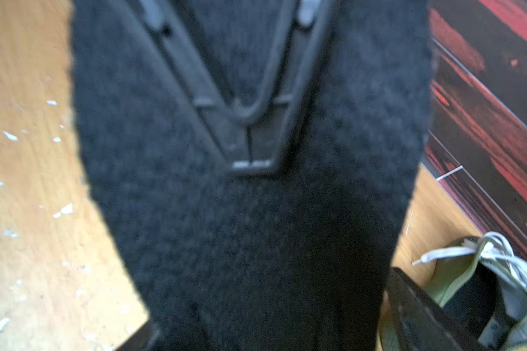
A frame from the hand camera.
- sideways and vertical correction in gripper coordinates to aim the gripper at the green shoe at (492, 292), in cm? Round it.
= 28 to the right, 20 down
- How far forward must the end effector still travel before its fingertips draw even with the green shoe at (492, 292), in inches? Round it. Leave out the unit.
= 5
